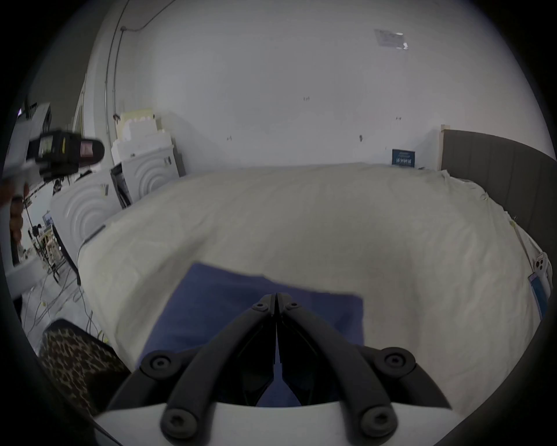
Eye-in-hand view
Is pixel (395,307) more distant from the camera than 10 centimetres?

yes

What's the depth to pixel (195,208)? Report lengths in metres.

Around 0.533 metres.

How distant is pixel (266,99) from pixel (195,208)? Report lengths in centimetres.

Roughly 94.5 centimetres in a straight line.

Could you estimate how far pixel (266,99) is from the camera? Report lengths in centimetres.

95.2 centimetres, roughly.

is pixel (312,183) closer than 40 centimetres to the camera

no

